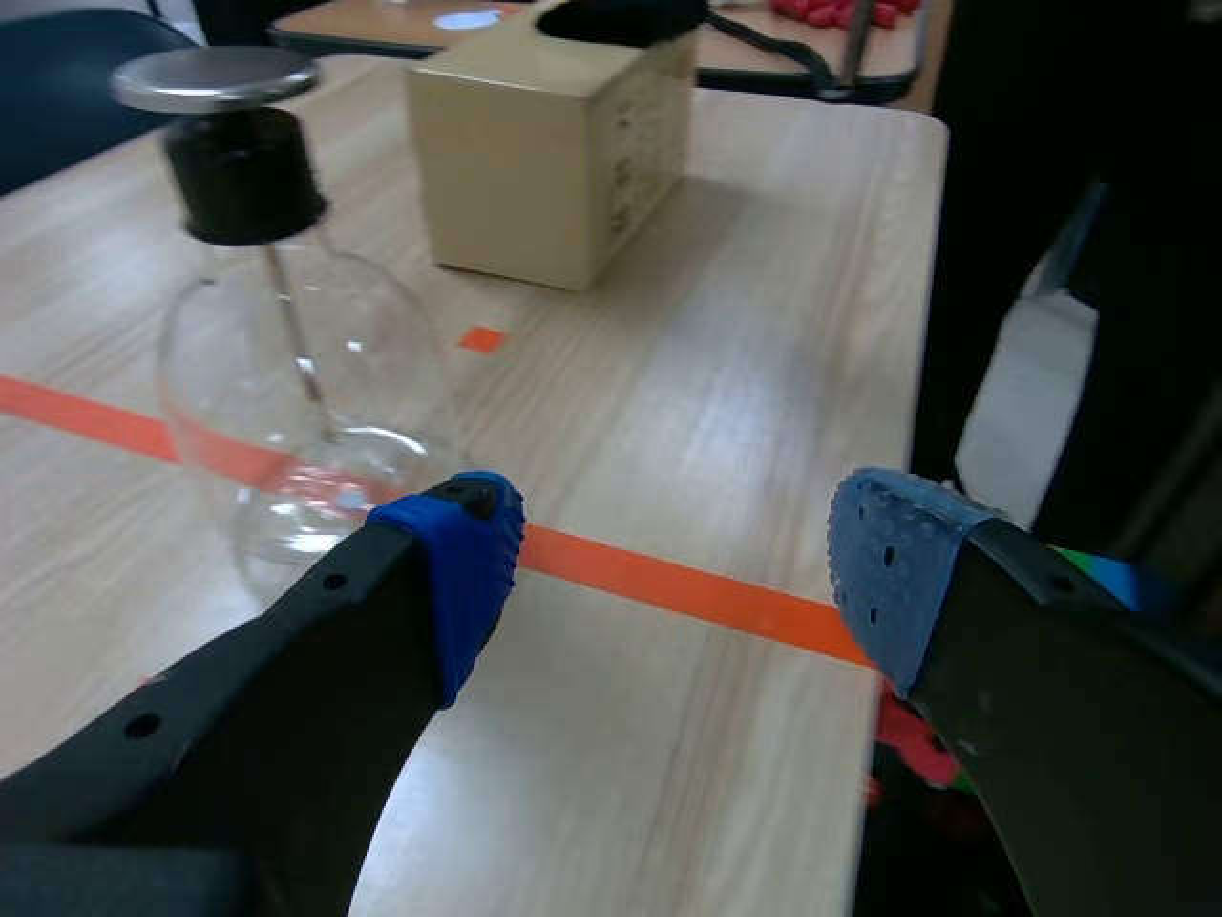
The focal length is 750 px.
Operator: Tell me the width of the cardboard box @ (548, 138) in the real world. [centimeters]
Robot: About 12.2 cm.
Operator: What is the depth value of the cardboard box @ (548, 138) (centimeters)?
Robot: About 35.0 cm.
